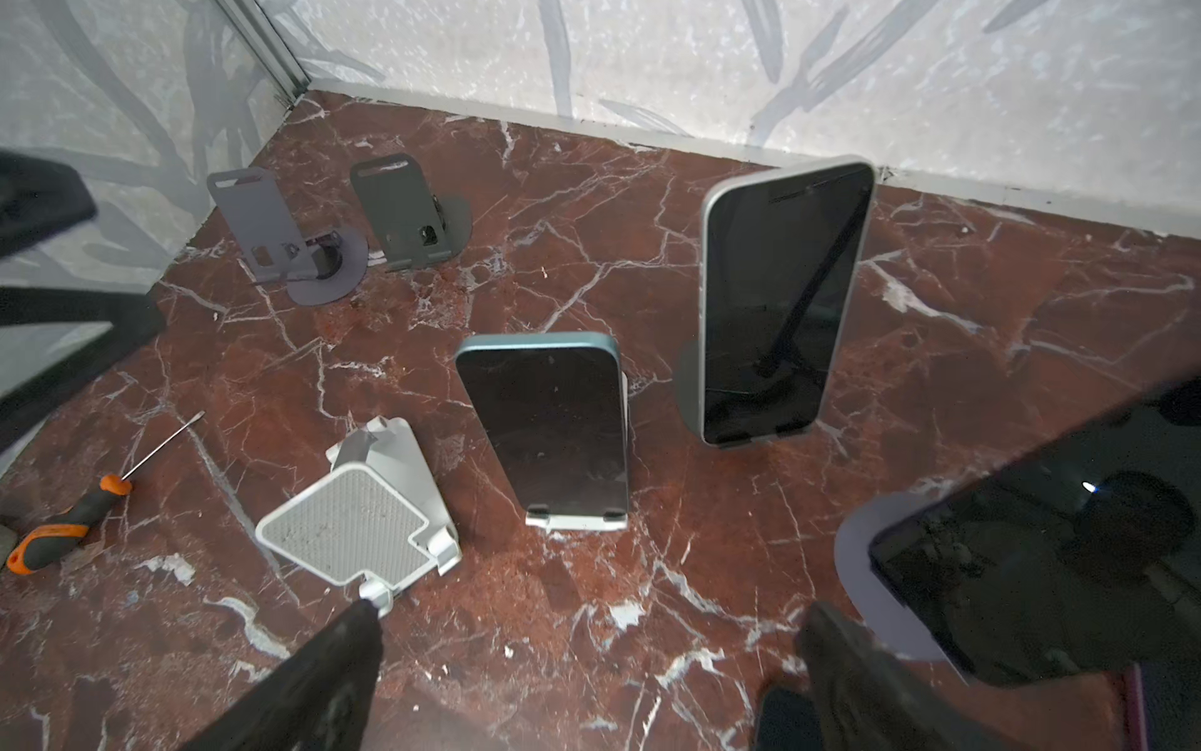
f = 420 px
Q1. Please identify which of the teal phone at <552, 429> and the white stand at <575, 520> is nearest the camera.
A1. The nearer one is the teal phone.

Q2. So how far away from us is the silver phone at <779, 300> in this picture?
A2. Approximately 20.1 cm.

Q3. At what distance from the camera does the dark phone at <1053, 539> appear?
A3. About 16.1 cm.

